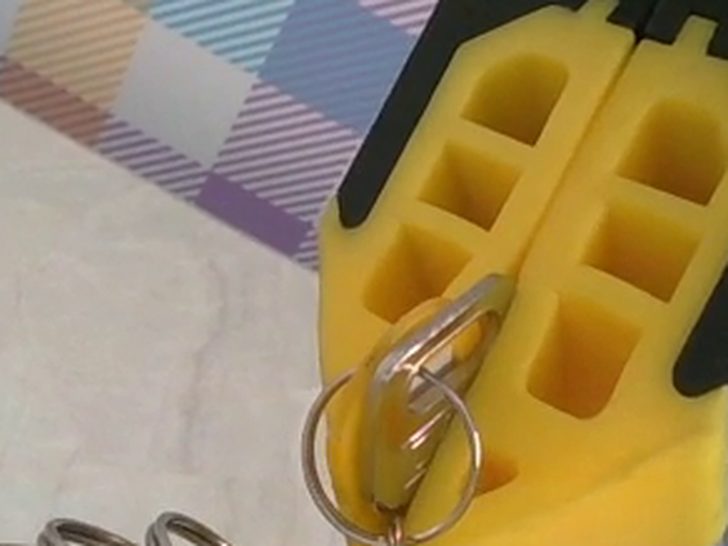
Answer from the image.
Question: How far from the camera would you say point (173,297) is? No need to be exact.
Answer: Maybe 613 mm.

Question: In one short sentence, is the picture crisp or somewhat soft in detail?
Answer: The picture is somewhat soft, with fine detail slightly blurred.

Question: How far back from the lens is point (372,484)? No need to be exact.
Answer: Roughly 96 mm from the viewpoint.

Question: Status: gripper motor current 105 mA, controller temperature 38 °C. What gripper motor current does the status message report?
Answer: 105 mA

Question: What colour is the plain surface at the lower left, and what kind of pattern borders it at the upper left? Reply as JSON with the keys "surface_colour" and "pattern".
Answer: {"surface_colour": "off-white", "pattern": "multicoloured checks and stripes"}

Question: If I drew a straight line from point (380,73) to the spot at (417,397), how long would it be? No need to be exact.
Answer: It comes to 610 mm.

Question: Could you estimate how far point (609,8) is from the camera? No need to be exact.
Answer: 108 mm.

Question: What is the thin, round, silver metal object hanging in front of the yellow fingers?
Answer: A metal ring

